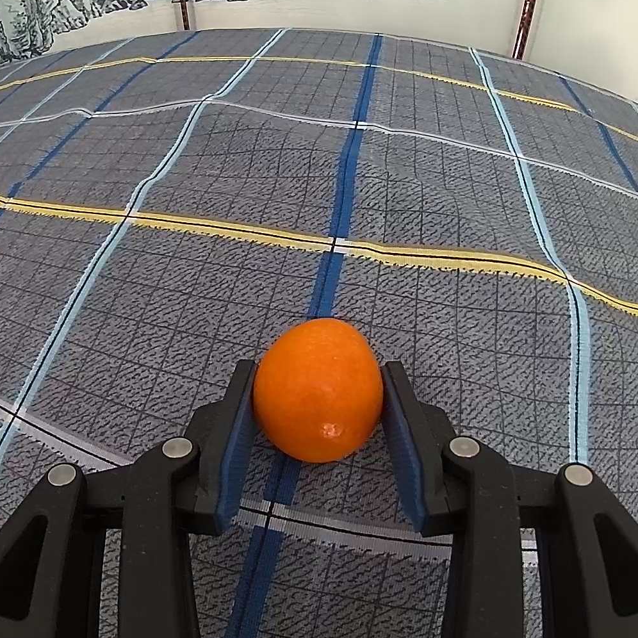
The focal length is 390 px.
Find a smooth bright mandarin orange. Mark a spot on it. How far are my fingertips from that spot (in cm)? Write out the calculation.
Where the fingertips would meet: at (321, 381), depth ≈ 12.9 cm
Smooth bright mandarin orange: at (319, 376), depth ≈ 9.5 cm
Forward = object depth − fingertip depth = 9.5 − 12.9 = -3.4 cm
Right of the fingertips ≈ -0.1 cm
Down from the fingertips ≈ -1.1 cm
Total distance = √(forward² + right² + down²) = √((-3.4)² + (-0.1)² + (-1.1)²) = 3.6 cm
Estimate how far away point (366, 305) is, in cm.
14.6
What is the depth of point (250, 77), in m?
0.28
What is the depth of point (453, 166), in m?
0.21
